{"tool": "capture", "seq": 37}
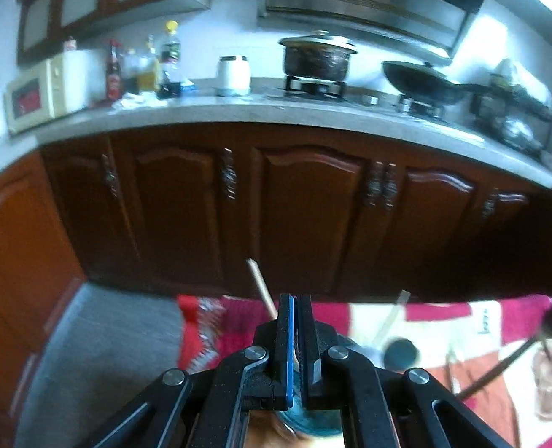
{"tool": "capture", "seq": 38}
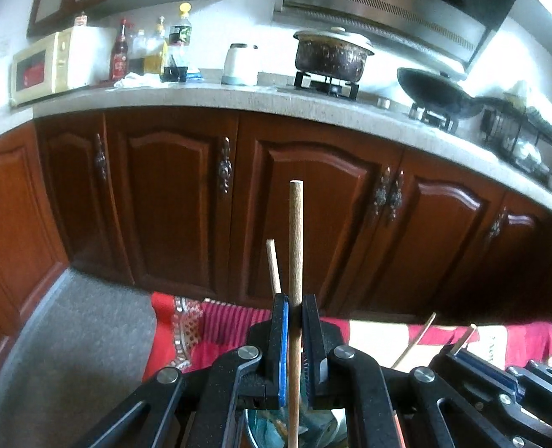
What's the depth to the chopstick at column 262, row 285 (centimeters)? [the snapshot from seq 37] 22.0 cm
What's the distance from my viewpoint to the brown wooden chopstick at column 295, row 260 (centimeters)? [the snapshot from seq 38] 13.0 cm
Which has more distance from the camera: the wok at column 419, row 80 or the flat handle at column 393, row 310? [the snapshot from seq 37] the wok
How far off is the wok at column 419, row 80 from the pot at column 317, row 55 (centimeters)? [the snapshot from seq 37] 34.0 cm
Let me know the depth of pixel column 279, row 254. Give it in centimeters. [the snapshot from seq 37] 84.2 cm
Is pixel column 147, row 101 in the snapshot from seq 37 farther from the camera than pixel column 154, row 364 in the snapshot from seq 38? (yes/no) yes
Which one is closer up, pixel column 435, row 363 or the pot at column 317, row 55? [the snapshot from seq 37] pixel column 435, row 363
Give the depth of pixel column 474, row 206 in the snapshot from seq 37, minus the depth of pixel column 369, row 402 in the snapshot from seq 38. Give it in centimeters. 62.2 cm
